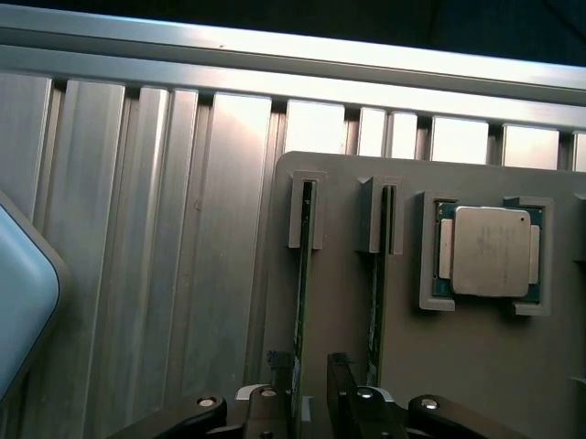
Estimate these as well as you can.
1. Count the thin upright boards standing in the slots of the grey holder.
Two boards.
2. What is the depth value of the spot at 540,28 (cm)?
Approximately 114.4 cm.
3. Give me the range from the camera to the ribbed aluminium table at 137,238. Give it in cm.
That's 19.3 cm.
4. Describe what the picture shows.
A dark gripper reaches over a grey holder with thin green boards and a metal-topped processor chip, on a ribbed metal surface with a light blue rounded object at the left edge.
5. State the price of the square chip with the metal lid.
Can't tell from the photo.
